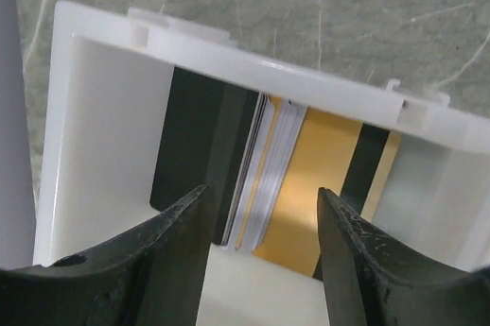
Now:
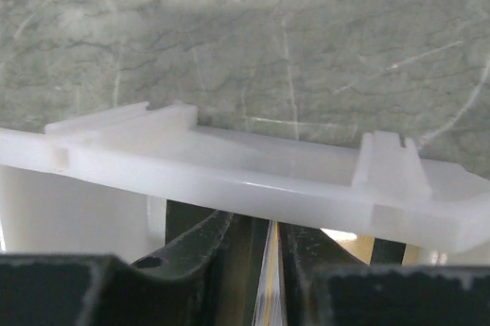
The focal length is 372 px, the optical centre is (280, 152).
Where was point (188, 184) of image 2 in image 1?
[242, 60]
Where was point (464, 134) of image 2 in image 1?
[466, 86]
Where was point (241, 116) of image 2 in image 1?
[271, 54]
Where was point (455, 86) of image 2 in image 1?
[463, 42]
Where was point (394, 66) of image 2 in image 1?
[413, 20]
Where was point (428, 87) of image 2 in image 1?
[440, 41]
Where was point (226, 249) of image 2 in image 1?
on the gripper
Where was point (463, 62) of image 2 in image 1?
[472, 22]
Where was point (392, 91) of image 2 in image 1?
[408, 41]
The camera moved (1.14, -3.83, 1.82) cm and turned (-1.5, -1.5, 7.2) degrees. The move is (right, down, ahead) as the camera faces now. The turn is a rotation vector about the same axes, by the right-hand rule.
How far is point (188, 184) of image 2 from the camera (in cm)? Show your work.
Same point in image 1: (242, 60)
Lens distortion: small
Corrected for the turn = (242, 60) rotated by (1.5, 1.5, -7.2) degrees = (240, 55)
Shift in y = 55 - 184 = -129 px
Pixels from centre = 55 - 152 = -97 px
Depth = (focal length * move down - pixels from centre * move ahead) / shift = (372 * (-3.83) - (-97) * 1.82) / (-129) = (-1424.76 - (-176.54)) / (-129) = -1248.22 / (-129) = 9.7 cm
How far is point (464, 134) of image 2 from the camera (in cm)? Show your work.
Same point in image 1: (466, 86)
Lens distortion: small
Corrected for the turn = (466, 86) rotated by (1.5, 1.5, -7.2) degrees = (469, 51)
Shift in y = 51 - 134 = -83 px
Pixels from centre = 51 - 152 = -101 px
Depth = (focal length * move down - pixels from centre * move ahead) / shift = (372 * (-3.83) - (-101) * 1.82) / (-83) = (-1424.76 - (-183.82)) / (-83) = -1240.94 / (-83) = 15.0 cm
